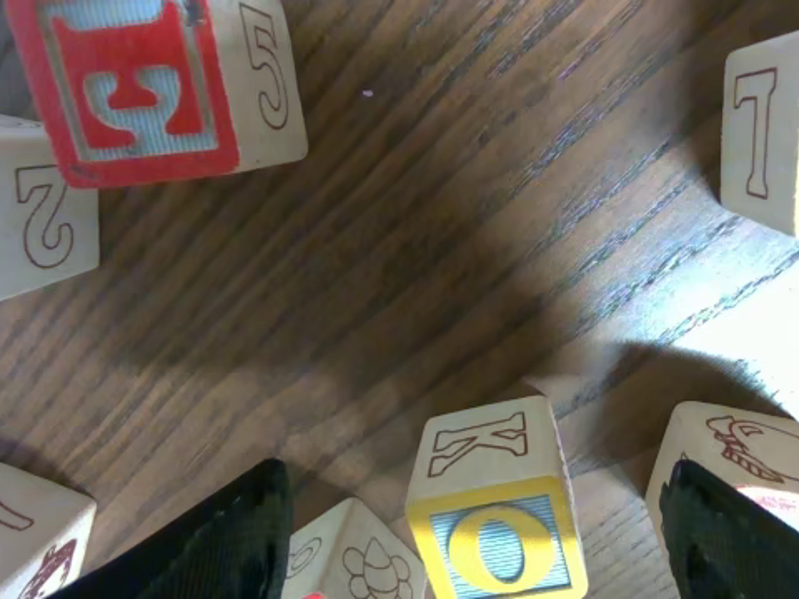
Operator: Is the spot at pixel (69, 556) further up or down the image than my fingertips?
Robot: Down.
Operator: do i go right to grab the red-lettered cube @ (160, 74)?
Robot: Nope.
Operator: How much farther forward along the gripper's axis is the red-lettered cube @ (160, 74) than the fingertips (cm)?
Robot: 1.4
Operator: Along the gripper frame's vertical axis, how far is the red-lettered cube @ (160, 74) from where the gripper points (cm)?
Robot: up 6.7
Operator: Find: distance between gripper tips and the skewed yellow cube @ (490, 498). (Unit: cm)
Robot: 0.6
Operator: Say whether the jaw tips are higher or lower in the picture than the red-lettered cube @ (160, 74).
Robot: Lower.
